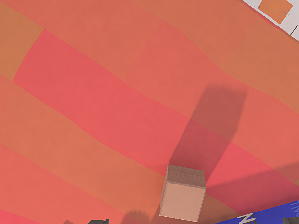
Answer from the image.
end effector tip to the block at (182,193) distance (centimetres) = 8.3
